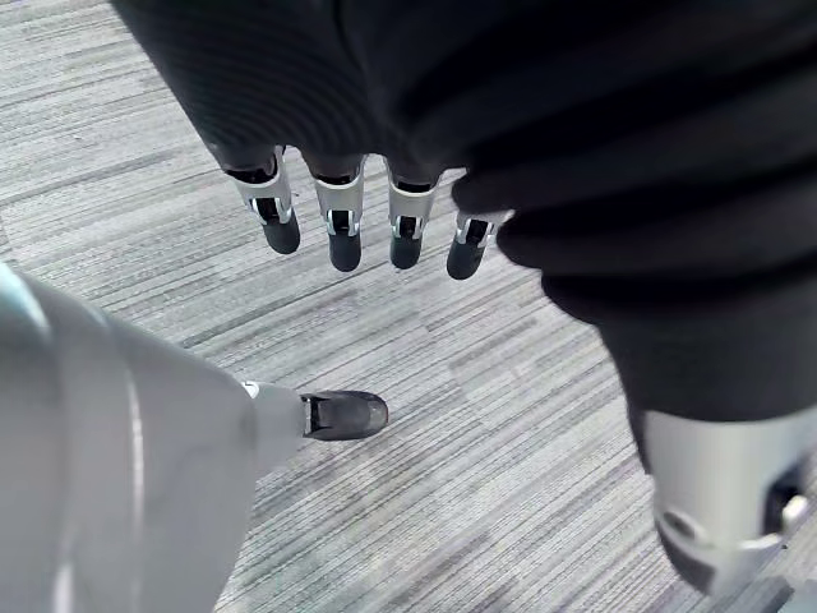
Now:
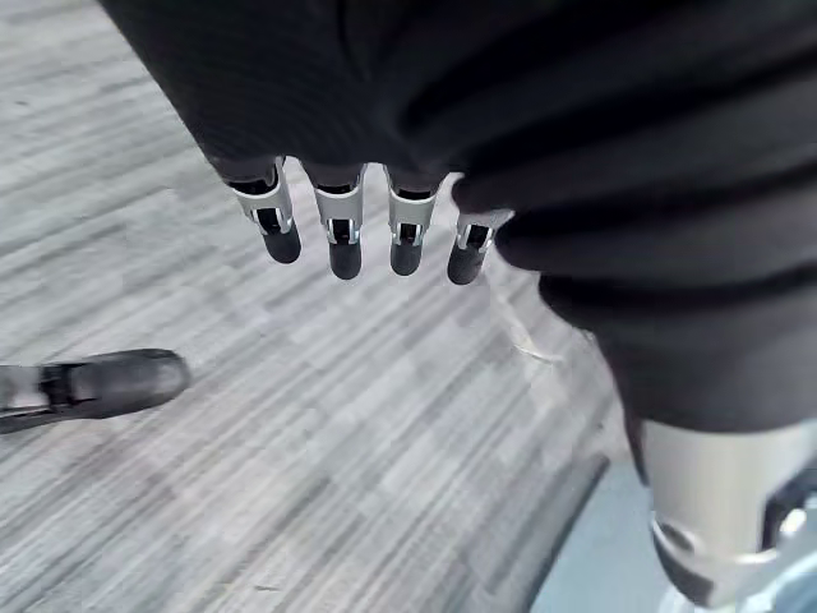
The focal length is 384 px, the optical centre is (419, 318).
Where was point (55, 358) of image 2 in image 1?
[303, 388]
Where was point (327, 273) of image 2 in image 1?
[505, 342]
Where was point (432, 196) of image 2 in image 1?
on the gripper
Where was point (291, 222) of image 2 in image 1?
on the gripper
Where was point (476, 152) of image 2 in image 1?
on the gripper
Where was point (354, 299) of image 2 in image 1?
[526, 368]
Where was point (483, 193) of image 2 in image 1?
on the gripper
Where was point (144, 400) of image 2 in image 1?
[358, 433]
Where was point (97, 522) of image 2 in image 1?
[312, 525]
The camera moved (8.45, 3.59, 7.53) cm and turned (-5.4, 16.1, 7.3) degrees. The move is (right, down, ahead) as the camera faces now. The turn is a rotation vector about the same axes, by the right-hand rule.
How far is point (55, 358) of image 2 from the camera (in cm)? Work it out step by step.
In image 1: (303, 388)
Lens distortion: small
Without the rotation = (303, 388) rotated by (5.4, -16.1, -7.3) degrees = (183, 381)
Shift in x = 183 - 55 = 128 px
Pixels from centre = 183 - 419 = -236 px
Depth = (focal length * move right - pixels from centre * move ahead) / shift = (384 * 8.45 - (-236) * 7.53) / 128 = (3244.8 - (-1777.08)) / 128 = 5021.88 / 128 = 39.2 cm
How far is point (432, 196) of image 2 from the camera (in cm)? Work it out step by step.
In image 1: it moves with the camera, so can't triangulate
Depth ≈ 14.2 cm
